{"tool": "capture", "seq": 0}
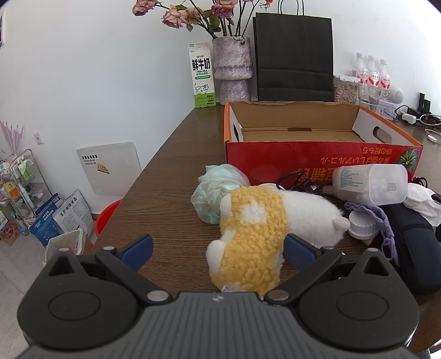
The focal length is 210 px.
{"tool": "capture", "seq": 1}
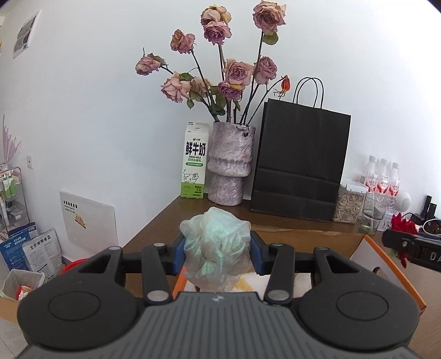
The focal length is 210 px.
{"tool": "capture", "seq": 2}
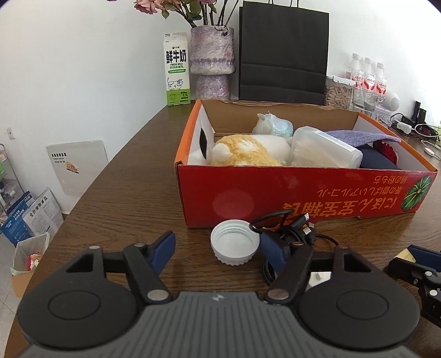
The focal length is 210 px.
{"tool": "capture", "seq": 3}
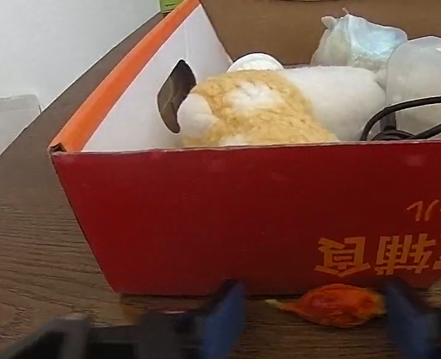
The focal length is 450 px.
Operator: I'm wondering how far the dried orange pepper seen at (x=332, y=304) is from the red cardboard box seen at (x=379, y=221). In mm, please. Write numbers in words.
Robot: thirty-eight millimetres
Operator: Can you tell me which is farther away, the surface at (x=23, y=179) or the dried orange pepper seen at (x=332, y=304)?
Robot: the surface at (x=23, y=179)
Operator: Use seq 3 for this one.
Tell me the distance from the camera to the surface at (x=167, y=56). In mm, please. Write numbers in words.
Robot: two hundred fifty-seven millimetres
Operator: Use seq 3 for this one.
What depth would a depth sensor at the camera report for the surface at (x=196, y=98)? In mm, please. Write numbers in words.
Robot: two hundred six millimetres
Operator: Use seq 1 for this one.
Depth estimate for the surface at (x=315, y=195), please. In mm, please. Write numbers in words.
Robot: five hundred sixty-seven millimetres
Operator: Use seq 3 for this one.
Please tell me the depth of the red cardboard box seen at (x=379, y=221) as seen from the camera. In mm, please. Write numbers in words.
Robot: one hundred forty-two millimetres
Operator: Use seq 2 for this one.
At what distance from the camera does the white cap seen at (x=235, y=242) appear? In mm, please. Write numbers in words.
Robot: one hundred seventy millimetres
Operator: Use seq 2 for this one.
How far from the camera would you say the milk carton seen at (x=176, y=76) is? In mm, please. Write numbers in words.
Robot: five hundred fifty-six millimetres
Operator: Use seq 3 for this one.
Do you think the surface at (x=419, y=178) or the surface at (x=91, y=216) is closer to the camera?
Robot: the surface at (x=419, y=178)
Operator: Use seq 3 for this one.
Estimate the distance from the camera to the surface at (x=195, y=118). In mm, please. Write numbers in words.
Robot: two hundred two millimetres
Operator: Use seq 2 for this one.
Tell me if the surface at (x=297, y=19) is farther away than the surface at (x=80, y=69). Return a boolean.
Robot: false
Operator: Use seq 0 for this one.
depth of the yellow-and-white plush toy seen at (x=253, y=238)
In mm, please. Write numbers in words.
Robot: one hundred forty-nine millimetres
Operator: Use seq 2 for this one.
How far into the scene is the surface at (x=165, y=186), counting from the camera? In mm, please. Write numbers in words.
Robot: two hundred sixty millimetres
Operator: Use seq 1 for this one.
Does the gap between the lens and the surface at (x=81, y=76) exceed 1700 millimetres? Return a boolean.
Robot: false
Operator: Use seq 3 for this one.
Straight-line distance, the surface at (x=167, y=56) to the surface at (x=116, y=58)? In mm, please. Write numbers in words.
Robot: two hundred forty-seven millimetres
